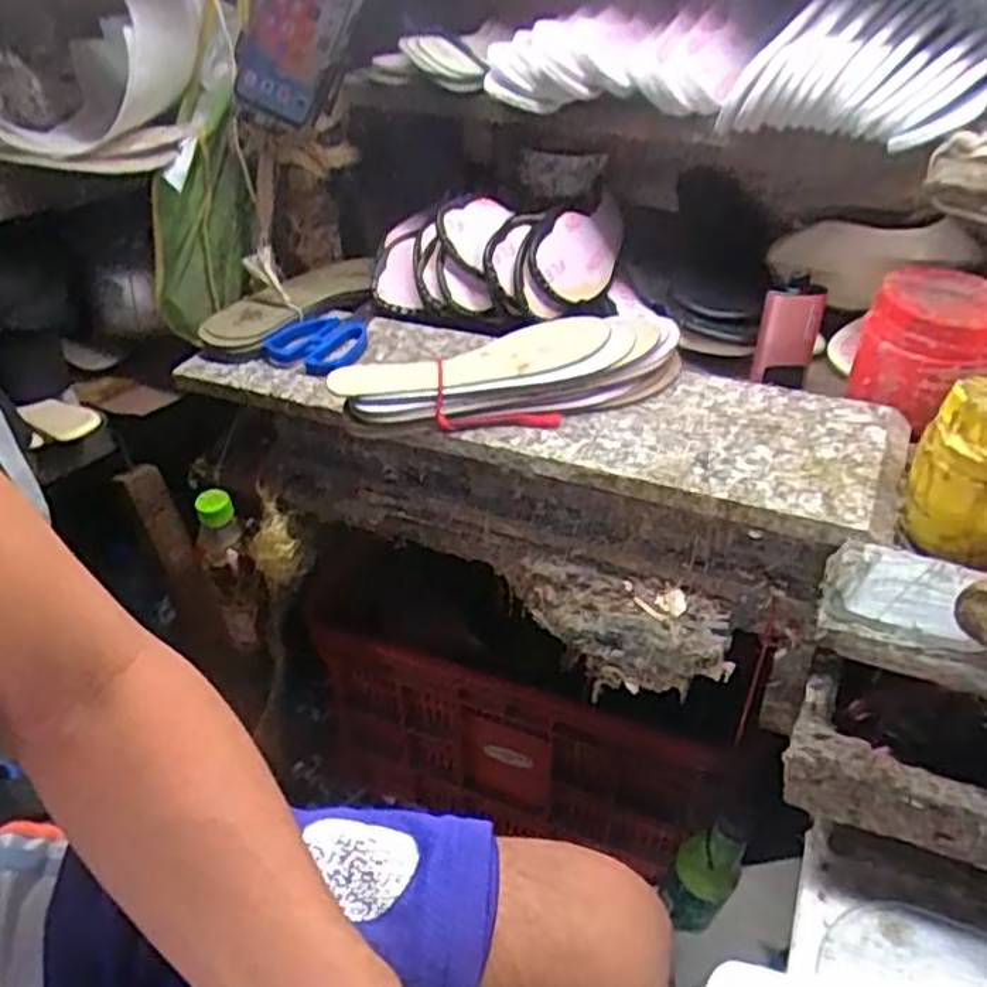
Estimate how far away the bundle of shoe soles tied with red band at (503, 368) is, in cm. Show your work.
Opposite edges: (345, 416), (679, 342)
Real size ≈ 26.5 cm
Size in the image = sqrt((679 - 345)^2 + (416 - 342)^2) = 342 px
Focal length ≈ 830 px
Depth = focal length * real size / size in the image = 830 * 26.5 / 342 = 64.3 cm
